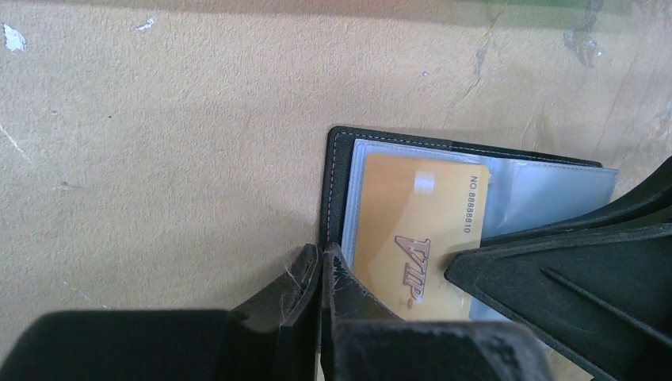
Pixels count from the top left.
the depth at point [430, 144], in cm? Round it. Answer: Approximately 16cm.
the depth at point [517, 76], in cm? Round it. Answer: Approximately 19cm.
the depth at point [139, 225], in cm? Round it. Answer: Approximately 12cm.
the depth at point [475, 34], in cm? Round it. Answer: Approximately 17cm.
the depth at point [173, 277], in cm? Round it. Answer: Approximately 13cm.
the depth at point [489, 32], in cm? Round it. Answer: Approximately 17cm.
